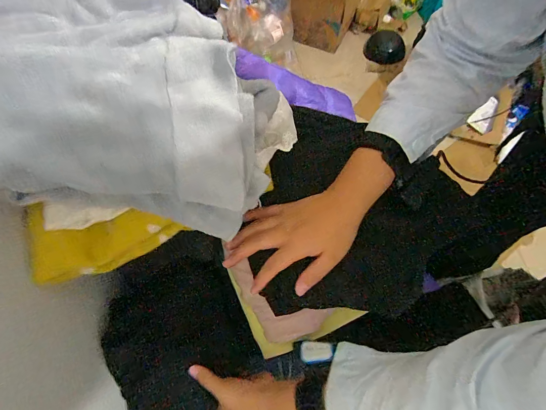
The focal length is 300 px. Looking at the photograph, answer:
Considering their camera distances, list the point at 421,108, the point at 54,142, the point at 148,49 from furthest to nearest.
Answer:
the point at 421,108 → the point at 148,49 → the point at 54,142

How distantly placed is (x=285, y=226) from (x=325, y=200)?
5.4cm

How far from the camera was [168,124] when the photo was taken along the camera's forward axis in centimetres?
26.0

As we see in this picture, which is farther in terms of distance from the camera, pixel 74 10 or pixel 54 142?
pixel 74 10

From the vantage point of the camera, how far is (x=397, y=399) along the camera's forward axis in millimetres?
282

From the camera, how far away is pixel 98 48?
0.28m

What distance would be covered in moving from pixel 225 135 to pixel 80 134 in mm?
120

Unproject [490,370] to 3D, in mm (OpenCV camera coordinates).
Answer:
(163, 124, 227)

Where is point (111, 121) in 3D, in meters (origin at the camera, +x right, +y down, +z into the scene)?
(-0.136, -0.071, 0.257)

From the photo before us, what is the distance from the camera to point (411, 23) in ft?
4.80

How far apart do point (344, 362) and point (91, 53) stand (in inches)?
15.93

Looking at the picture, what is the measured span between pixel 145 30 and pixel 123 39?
29mm

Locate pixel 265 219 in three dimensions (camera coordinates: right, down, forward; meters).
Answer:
(-0.009, 0.017, 0.354)

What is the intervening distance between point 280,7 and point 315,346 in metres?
1.21

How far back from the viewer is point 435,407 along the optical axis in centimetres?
24.7

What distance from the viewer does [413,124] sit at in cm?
32.6

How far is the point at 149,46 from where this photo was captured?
0.960ft

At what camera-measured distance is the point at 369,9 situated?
1.42 metres

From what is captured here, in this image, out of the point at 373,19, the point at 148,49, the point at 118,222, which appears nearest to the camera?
the point at 148,49

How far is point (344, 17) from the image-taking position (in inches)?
54.52

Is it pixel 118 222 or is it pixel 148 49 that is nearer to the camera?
pixel 148 49

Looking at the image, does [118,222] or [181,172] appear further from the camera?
[118,222]

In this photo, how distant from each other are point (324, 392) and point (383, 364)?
0.07m
